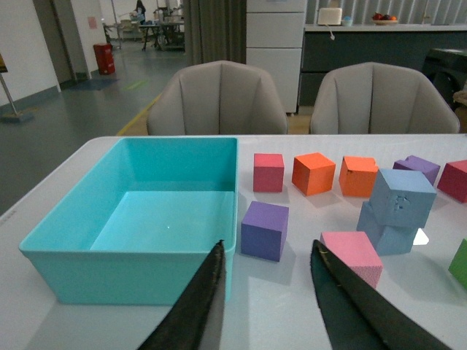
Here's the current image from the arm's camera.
fingertips → the green cube (cm) = 43.1
